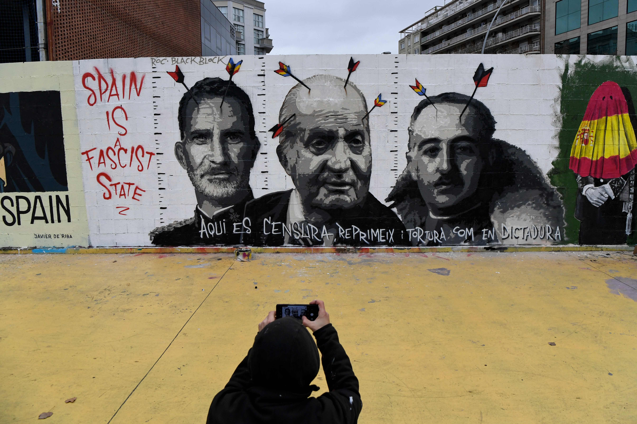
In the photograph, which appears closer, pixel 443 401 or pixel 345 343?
pixel 443 401

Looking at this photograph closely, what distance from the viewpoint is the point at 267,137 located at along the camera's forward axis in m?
6.90

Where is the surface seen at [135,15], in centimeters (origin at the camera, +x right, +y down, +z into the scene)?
(-499, -536, 1059)

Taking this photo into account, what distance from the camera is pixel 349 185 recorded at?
6.92 metres

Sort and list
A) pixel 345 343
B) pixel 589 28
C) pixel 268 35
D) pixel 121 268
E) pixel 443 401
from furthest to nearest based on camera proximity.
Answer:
pixel 268 35 > pixel 589 28 > pixel 121 268 > pixel 345 343 > pixel 443 401

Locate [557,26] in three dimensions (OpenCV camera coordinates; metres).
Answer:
(22.64, -17.57, 36.88)

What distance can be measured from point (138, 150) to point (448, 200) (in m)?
5.59

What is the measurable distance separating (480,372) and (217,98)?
5831 mm

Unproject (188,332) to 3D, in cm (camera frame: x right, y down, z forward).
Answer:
(-129, 121, 387)

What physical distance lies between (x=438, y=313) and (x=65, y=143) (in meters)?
6.82

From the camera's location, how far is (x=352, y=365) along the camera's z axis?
3328 mm

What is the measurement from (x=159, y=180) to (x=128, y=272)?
1867 mm

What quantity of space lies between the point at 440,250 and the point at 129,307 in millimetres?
5011

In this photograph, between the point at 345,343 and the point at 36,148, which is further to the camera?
the point at 36,148

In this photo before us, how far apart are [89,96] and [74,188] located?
1.66 metres

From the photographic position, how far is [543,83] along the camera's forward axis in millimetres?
6703

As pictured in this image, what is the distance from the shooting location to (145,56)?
1137 centimetres

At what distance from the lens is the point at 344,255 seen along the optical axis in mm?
6793

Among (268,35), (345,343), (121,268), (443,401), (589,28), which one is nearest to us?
(443,401)

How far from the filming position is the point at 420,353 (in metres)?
3.43

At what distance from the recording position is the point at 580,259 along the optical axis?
21.0 feet

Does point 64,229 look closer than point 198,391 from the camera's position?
No

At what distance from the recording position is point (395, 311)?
171 inches
